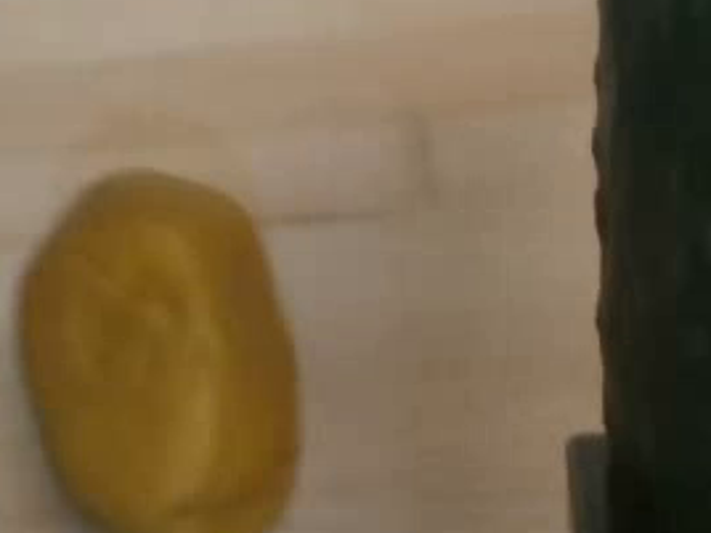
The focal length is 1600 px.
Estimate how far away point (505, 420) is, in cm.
38.3
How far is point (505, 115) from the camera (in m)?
0.395
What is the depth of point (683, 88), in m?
0.149
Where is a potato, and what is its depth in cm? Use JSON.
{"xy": [157, 364], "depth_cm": 34.4}
